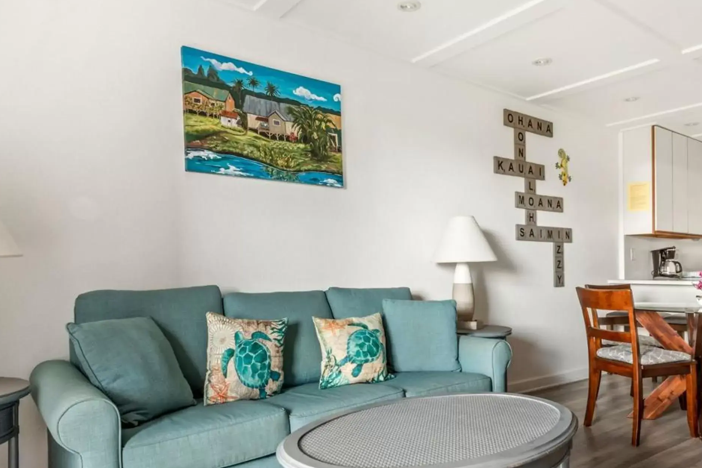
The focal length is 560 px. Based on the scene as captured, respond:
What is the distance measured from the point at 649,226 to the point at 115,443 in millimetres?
4935

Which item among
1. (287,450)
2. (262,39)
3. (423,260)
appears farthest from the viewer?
(423,260)

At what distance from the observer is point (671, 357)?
126 inches

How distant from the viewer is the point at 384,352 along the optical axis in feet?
9.35

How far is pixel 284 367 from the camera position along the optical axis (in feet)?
9.00

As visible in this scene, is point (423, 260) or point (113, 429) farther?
point (423, 260)

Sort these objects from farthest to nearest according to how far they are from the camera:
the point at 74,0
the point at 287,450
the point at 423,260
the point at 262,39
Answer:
the point at 423,260 → the point at 262,39 → the point at 74,0 → the point at 287,450

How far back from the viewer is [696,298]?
377 cm

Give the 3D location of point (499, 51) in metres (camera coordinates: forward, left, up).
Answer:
(3.68, -0.96, 1.16)

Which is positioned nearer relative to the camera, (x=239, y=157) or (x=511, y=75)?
(x=239, y=157)

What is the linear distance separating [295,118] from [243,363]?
1.52 m

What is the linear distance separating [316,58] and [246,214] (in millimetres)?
1060

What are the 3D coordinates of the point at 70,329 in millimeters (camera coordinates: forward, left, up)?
(2171, 1044, -364)

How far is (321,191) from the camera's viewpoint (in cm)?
342

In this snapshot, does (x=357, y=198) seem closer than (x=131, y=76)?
No

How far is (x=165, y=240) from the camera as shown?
2881 mm

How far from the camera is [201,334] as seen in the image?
2.61m

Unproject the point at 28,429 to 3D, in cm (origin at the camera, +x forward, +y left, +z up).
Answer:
(248, 139, -85)

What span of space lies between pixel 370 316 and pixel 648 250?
3.99 metres

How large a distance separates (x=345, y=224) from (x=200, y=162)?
0.96 metres

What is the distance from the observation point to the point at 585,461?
2733mm

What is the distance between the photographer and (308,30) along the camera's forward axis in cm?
345

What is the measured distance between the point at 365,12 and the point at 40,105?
1.67 meters
